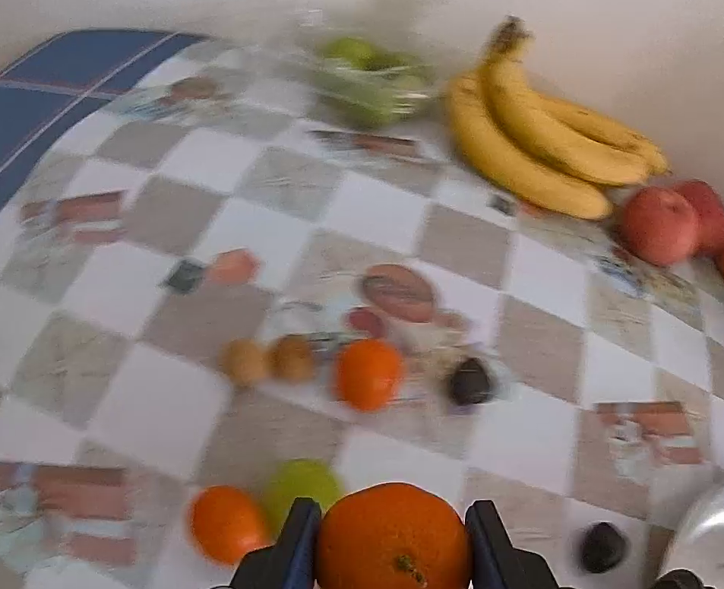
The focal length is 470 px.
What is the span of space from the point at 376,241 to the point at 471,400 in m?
0.128

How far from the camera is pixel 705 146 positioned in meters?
0.393

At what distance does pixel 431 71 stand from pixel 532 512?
0.390 metres

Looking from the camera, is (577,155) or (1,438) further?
(577,155)

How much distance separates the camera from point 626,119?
41.7cm

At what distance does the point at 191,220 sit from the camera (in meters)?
0.305

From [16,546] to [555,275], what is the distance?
392mm

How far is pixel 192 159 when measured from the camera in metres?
0.336

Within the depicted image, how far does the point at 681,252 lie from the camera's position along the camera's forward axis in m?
0.342

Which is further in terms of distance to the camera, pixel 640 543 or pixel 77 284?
pixel 77 284

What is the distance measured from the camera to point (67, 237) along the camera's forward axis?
285mm

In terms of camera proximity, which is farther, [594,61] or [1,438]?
[594,61]

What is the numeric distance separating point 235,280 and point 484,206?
0.199 m

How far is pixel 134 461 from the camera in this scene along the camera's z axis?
0.686 ft

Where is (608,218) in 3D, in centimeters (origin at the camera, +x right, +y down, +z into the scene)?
(23.3, -8.2, 40.2)

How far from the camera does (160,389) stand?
0.235 meters

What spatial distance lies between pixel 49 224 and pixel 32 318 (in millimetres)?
82

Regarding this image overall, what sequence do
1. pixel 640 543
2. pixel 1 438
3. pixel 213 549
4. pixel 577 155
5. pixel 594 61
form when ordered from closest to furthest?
1. pixel 213 549
2. pixel 1 438
3. pixel 640 543
4. pixel 577 155
5. pixel 594 61

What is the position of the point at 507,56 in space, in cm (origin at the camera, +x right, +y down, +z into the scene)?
(12.0, -21.4, 35.8)

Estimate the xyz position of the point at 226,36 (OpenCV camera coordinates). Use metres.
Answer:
(-0.163, -0.318, 0.488)

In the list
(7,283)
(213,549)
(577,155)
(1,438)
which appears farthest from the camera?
(577,155)

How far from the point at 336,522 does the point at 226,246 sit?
232 mm

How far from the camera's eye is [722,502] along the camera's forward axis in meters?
0.226
